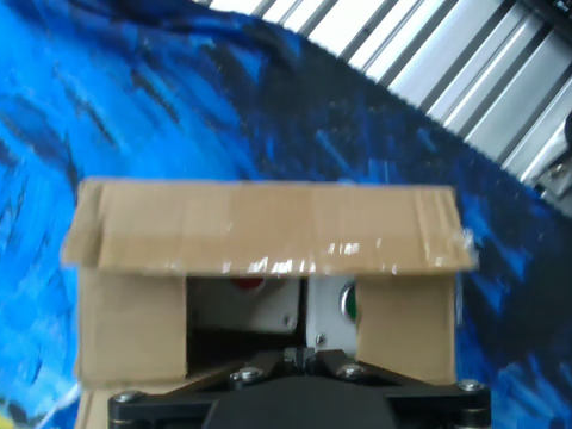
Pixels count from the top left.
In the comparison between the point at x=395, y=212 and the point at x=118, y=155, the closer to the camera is the point at x=395, y=212.
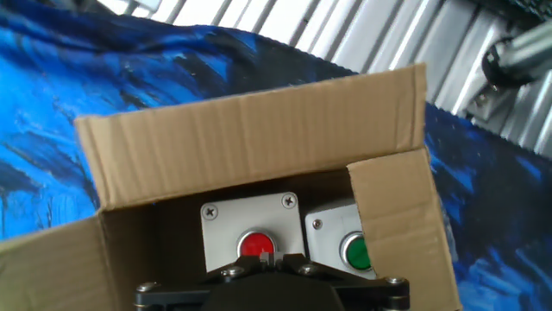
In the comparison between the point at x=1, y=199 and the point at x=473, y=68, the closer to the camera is the point at x=1, y=199.
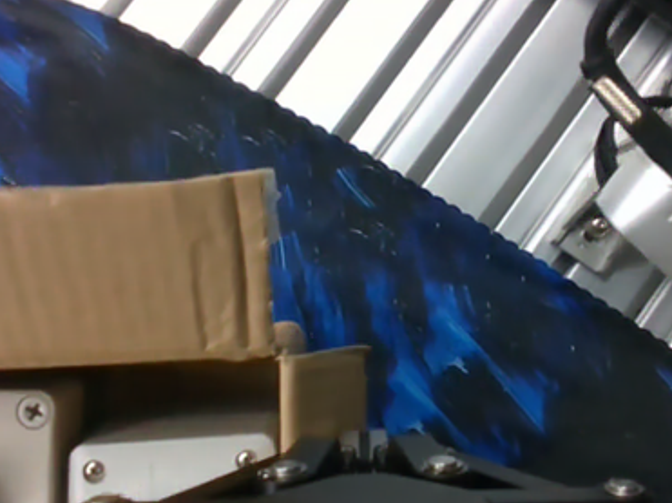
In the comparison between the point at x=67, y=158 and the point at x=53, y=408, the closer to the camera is the point at x=53, y=408.
